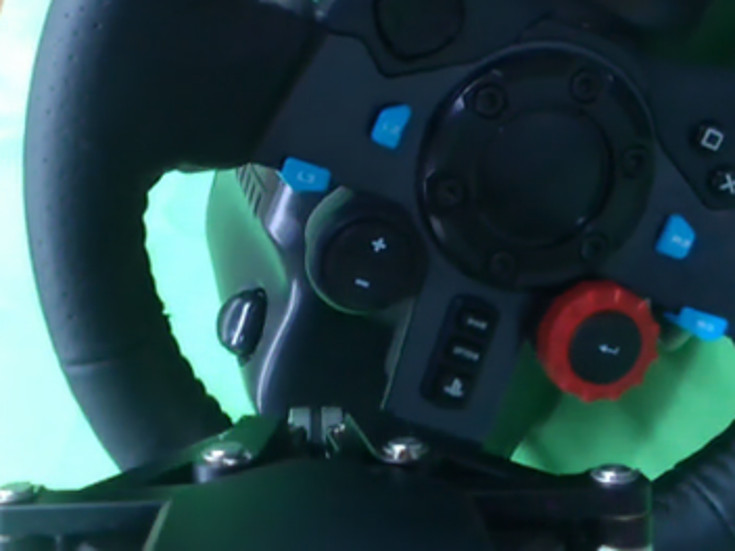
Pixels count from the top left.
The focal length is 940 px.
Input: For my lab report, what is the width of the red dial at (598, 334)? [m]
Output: I'd say 0.034 m.
